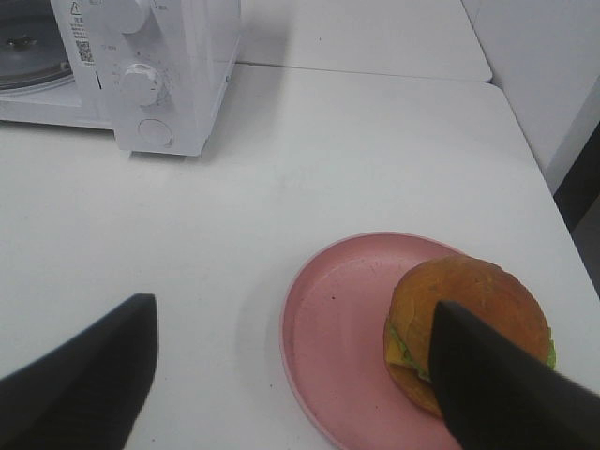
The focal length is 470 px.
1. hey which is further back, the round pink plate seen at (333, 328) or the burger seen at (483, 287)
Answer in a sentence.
Between the round pink plate seen at (333, 328) and the burger seen at (483, 287), the one lying at greater depth is the round pink plate.
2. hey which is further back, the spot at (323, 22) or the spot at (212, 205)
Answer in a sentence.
Between the spot at (323, 22) and the spot at (212, 205), the one lying at greater depth is the spot at (323, 22).
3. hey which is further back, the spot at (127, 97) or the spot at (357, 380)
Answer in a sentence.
Between the spot at (127, 97) and the spot at (357, 380), the one lying at greater depth is the spot at (127, 97).
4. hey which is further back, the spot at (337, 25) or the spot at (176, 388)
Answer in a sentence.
Between the spot at (337, 25) and the spot at (176, 388), the one lying at greater depth is the spot at (337, 25).
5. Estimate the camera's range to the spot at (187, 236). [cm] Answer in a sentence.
The camera sees the spot at (187, 236) at a depth of 46.2 cm.
